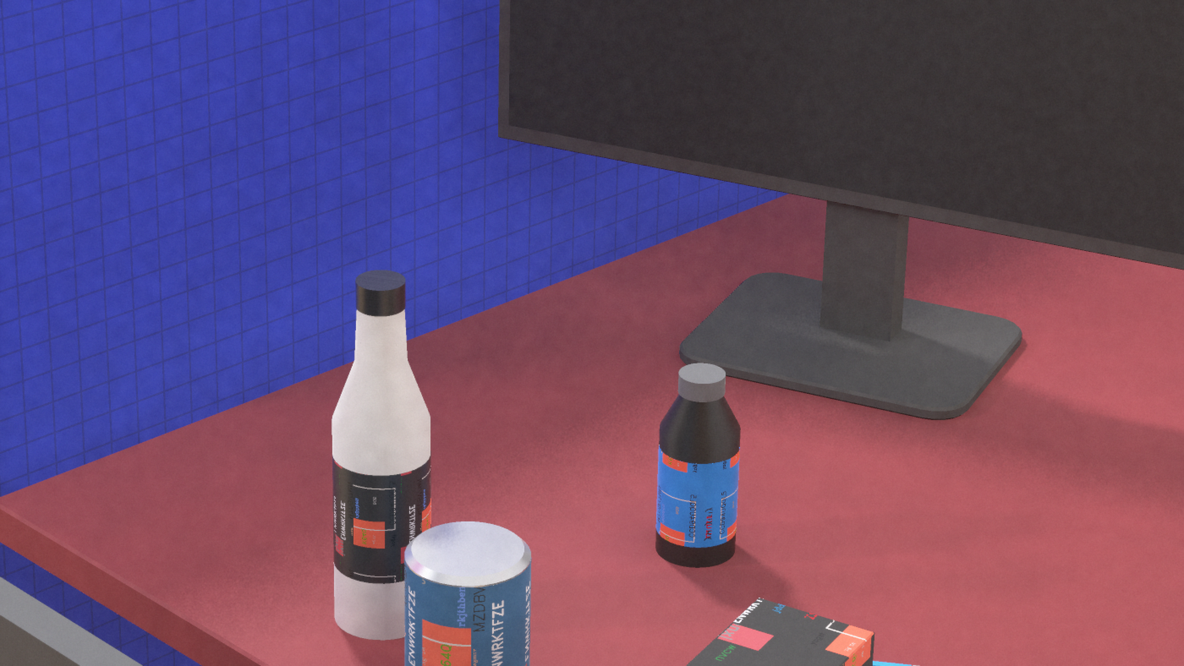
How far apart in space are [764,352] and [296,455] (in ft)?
1.188

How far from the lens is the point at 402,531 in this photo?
2052 mm

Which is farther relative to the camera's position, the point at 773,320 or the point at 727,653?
the point at 773,320

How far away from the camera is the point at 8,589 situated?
1.520m

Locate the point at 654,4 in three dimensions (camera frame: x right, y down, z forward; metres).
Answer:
(0.045, -0.236, 2.423)

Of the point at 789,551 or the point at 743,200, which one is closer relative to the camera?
the point at 789,551

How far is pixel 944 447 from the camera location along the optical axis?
2.332 metres

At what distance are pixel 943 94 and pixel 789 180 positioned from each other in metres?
0.141

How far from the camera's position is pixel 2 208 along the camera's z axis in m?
2.291

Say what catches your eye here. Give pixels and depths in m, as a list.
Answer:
- monitor (876, 148): 2.393 m

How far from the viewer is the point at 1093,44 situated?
90.27 inches

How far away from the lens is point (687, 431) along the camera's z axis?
213.6 centimetres

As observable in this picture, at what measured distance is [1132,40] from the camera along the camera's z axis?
89.76 inches

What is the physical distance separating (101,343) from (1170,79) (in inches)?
30.33

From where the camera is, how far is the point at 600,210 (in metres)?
2.731

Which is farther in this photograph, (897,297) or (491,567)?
(897,297)

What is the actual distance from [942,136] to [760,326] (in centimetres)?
21.3

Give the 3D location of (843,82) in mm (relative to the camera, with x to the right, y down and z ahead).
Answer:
(178, -178, 2384)
